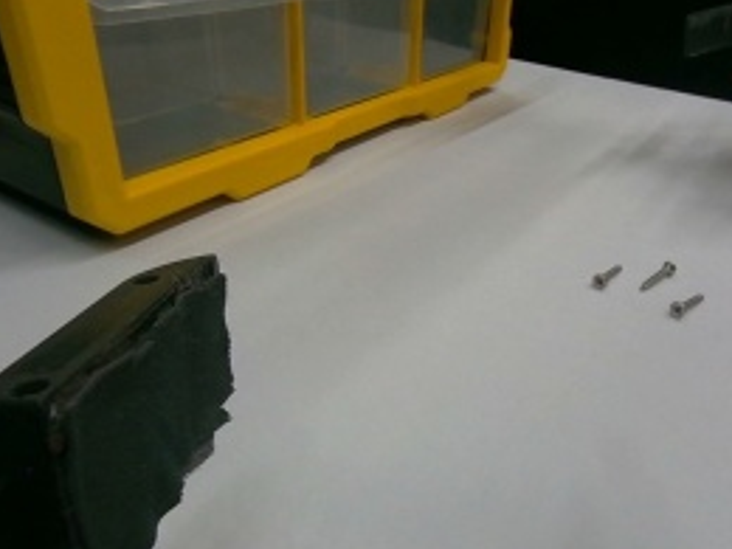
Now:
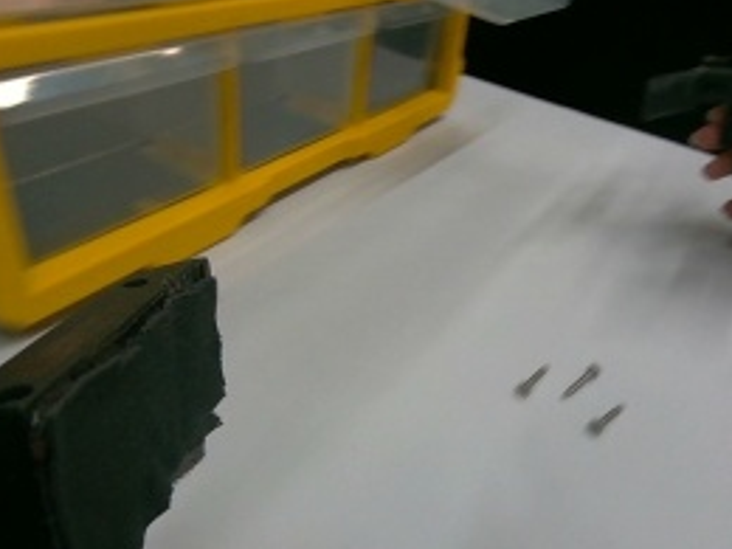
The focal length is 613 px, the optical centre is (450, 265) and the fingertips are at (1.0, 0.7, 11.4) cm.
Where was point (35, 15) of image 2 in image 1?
out of view
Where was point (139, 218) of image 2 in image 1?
[218, 149]
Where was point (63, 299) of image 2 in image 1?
[155, 212]
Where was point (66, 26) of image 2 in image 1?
out of view
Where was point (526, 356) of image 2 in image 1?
[599, 258]
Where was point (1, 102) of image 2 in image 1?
[104, 5]
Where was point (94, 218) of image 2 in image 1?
[180, 142]
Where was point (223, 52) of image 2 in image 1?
out of view
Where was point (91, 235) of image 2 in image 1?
[177, 159]
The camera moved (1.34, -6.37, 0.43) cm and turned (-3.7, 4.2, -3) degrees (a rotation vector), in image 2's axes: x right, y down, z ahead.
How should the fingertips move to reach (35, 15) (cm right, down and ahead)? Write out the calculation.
In image 1: out of view, so can't triangulate
Depth ~ 21.6 cm
Right of the camera ~ -14.8 cm
Down from the camera ~ -8.9 cm
Offset = (right, down, depth) - fingertips = (-14.8, -8.9, 21.6) - (1.0, 0.7, 11.4) = (-15.8, -9.6, 10.2) cm
Between the fingers? no
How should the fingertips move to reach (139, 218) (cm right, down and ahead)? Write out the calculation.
In image 1: (218, 149)
Lens distortion: small
Without the rotation = (218, 149) rotated by (3.7, -4.2, 3) degrees = (169, 89)
Shift in y = 89 - 218 = -129 px
Pixels from centre = 89 - 265 = -176 px
Depth = (focal length * move down - pixels from centre * move ahead) / shift = (613 * (-6.37) - (-176) * 0.43) / (-129) = (-3904.81 - (-75.68)) / (-129) = -3829.13 / (-129) = 29.7 cm
Right of the camera = (x - centre x) * depth / focal length = (139 - 450) * 29.7 / 613 = -15.1 cm
Down from the camera = (y - centre y) * depth / focal length = (218 - 265) * 29.7 / 613 = -2.3 cm
Offset = (right, down, depth) - fingertips = (-15.1, -2.3, 29.7) - (1.0, 0.7, 11.4) = (-16.1, -3.0, 18.3) cm
Between the fingers? no
